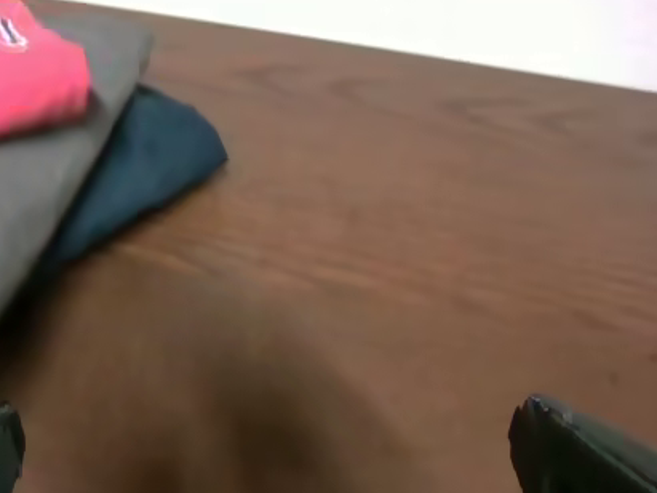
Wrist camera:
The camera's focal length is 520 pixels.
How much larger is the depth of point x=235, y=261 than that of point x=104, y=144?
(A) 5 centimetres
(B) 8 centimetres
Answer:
A
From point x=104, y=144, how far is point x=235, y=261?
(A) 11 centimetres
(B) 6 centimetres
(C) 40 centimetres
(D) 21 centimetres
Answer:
A
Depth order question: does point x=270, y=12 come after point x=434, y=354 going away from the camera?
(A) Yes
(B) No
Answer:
A
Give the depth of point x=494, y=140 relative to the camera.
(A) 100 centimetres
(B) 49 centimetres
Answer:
B
